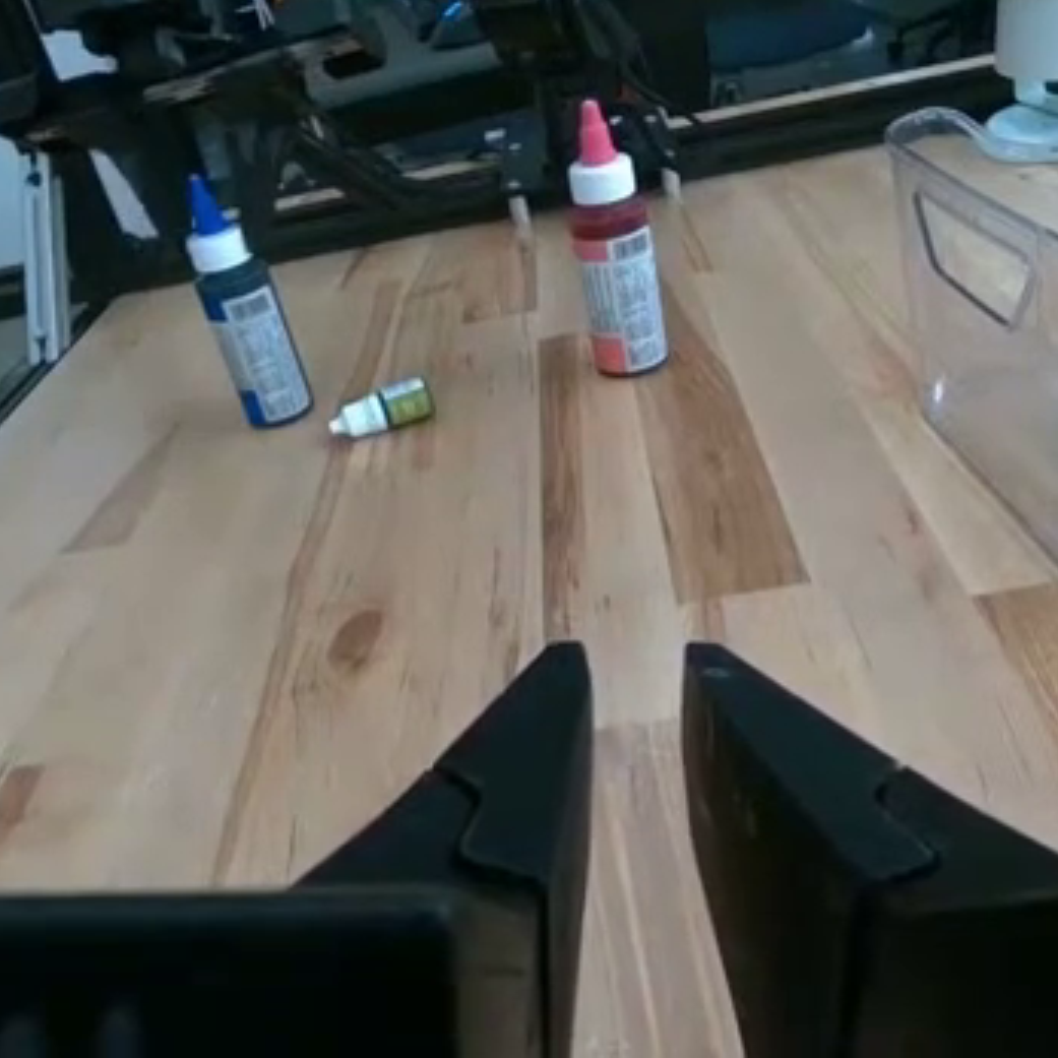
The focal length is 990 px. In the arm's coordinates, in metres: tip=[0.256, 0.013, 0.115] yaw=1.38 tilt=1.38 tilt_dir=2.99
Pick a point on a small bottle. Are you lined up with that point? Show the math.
Small bottle: pixel (394, 403)
Spot straight below the gripper: below the picture
Gap right in the picture ≈ -0.103 m
Gap up in the picture ≈ 0.334 m
Picture right, in the arm's axes = (cos(yaw), sin(yaw)) = (cos(1.38), sin(1.38)) = (0.190, 0.982)
Picture up, in the arm's axes = (-sin(yaw), cos(yaw)) = (-0.982, 0.190)
Move = gap right * picture right + gap up * picture up = -0.103 * (0.190, 0.982) + 0.334 * (-0.982, 0.190) = (-0.348, -0.038) m
Target = tip + move = (0.256, 0.013) + (-0.348, -0.038) = (-0.092, -0.025) m
Distance to move = sqrt((-0.348)^2 + (-0.038)^2) = 0.350 m
Lined up (within 0.02 m)? 0.350 >= 0.02, so no
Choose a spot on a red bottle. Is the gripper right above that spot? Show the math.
Red bottle: pixel (611, 214)
Spot straight below the gripper: below the picture
Gap right in the picture ≈ 0.011 m
Gap up in the picture ≈ 0.348 m
Picture right, in the arm's axes = (cos(yaw), sin(yaw)) = (cos(1.38), sin(1.38)) = (0.190, 0.982)
Picture up, in the arm's axes = (-sin(yaw), cos(yaw)) = (-0.982, 0.190)
Move = gap right * picture right + gap up * picture up = 0.011 * (0.190, 0.982) + 0.348 * (-0.982, 0.190) = (-0.340, 0.077) m
Target = tip + move = (0.256, 0.013) + (-0.340, 0.077) = (-0.084, 0.090) m
Distance to move = sqrt((-0.340)^2 + 0.077^2) = 0.349 m
Lined up (within 0.02 m)? 0.349 >= 0.02, so no
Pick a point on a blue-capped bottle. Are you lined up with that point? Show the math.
Blue-capped bottle: pixel (233, 278)
Spot straight below the gripper: below the picture
Gap right in the picture ≈ -0.165 m
Gap up in the picture ≈ 0.360 m
Picture right, in the arm's axes = (cos(yaw), sin(yaw)) = (cos(1.38), sin(1.38)) = (0.190, 0.982)
Picture up, in the arm's axes = (-sin(yaw), cos(yaw)) = (-0.982, 0.190)
Move = gap right * picture right + gap up * picture up = -0.165 * (0.190, 0.982) + 0.360 * (-0.982, 0.190) = (-0.385, -0.094) m
Target = tip + move = (0.256, 0.013) + (-0.385, -0.094) = (-0.129, -0.081) m
Distance to move = sqrt((-0.385)^2 + (-0.094)^2) = 0.396 m
Lined up (within 0.02 m)? 0.396 >= 0.02, so no
